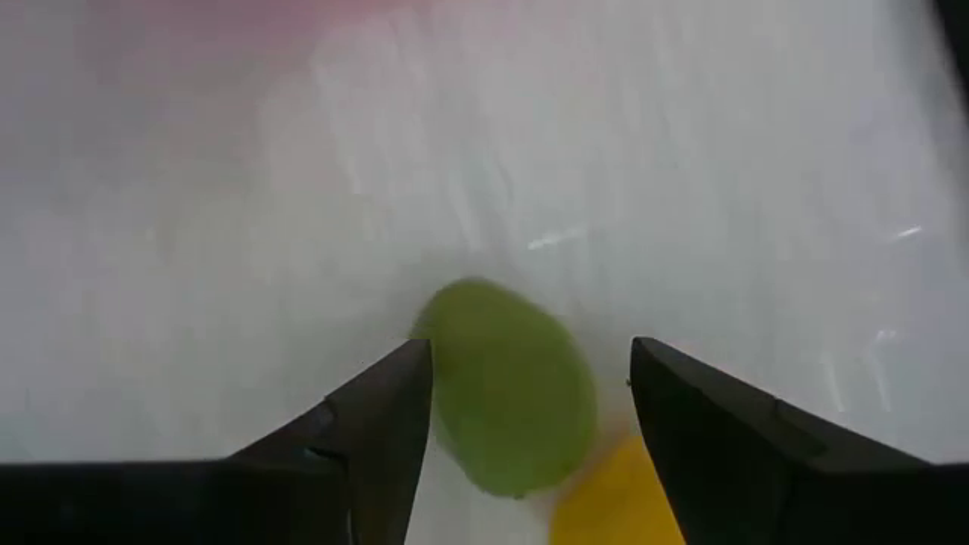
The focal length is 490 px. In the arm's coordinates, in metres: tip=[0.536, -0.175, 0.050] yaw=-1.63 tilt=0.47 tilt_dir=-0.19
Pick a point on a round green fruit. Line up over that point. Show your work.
Round green fruit: pixel (507, 385)
Spot straight below the gripper: (513, 350)
Offset right in the picture: about -0.001 m
Offset up in the picture: about -0.010 m
Picture right, in the arm's axes = (cos(yaw), sin(yaw)) = (cos(-1.63), sin(-1.63)) = (-0.059, -0.998)
Picture up, in the arm's axes = (-sin(yaw), cos(yaw)) = (0.998, -0.059)
Move = offset right * picture right + offset up * picture up = -0.001 * (-0.059, -0.998) + (-0.010) * (0.998, -0.059) = (-0.010, 0.002) m
Target = tip + move = (0.536, -0.175) + (-0.010, 0.002) = (0.526, -0.173) m
Length of the move = sqrt((-0.010)^2 + 0.002^2) = 0.010 m
Lined up to begin with (within 0.02 m)? 0.010 < 0.02, so yes
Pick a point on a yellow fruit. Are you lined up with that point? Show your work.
Yellow fruit: pixel (620, 507)
Spot straight below the gripper: (513, 350)
Offset right in the picture: about 0.033 m
Offset up in the picture: about -0.047 m
Picture right, in the arm's axes = (cos(yaw), sin(yaw)) = (cos(-1.63), sin(-1.63)) = (-0.059, -0.998)
Picture up, in the arm's axes = (-sin(yaw), cos(yaw)) = (0.998, -0.059)
Move = offset right * picture right + offset up * picture up = 0.033 * (-0.059, -0.998) + (-0.047) * (0.998, -0.059) = (-0.049, -0.030) m
Target = tip + move = (0.536, -0.175) + (-0.049, -0.030) = (0.487, -0.205) m
Length of the move = sqrt((-0.049)^2 + (-0.030)^2) = 0.057 m
Lined up (within 0.02 m)? 0.057 >= 0.02, so no
